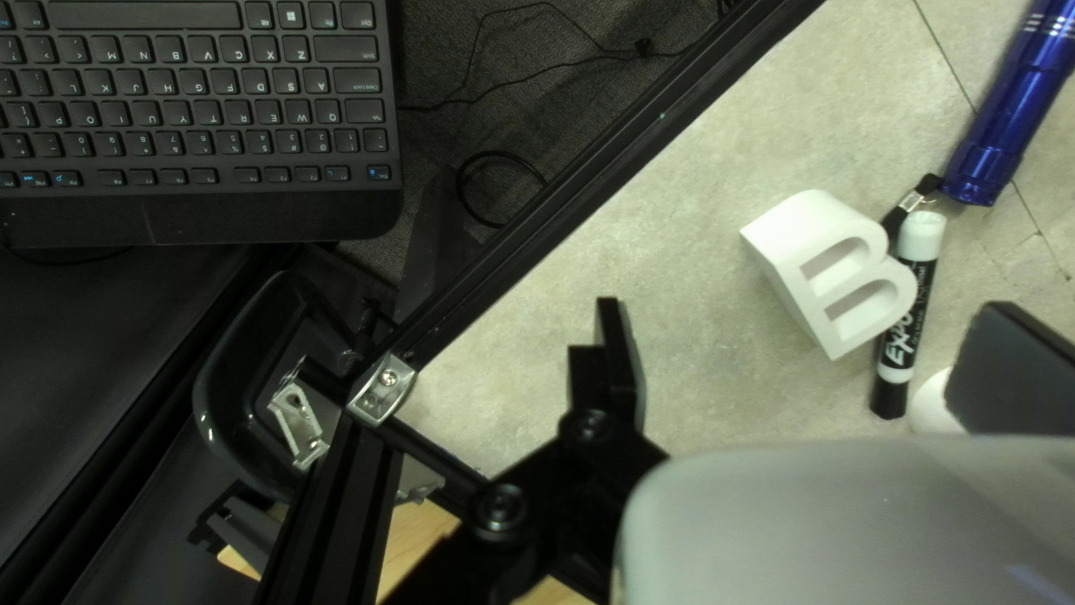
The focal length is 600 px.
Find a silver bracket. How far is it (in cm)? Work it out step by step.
Pixel: (382, 385)
Edges: (358, 418), (403, 361)
Apparent size = √((403 − 358)² + (418 − 361)²) = 73 px
Actual size ≈ 3.8 cm
Depth = focal length × actual size / apparent size = 600 × 3.8 / 73 = 31.2 cm
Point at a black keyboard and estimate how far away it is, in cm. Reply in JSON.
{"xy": [173, 97], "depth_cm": 39.7}
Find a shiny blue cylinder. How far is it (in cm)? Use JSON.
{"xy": [1039, 61], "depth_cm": 24.3}
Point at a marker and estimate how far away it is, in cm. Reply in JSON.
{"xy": [924, 223], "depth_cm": 27.7}
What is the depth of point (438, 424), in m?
0.325
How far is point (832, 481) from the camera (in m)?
0.076
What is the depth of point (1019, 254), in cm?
30.6
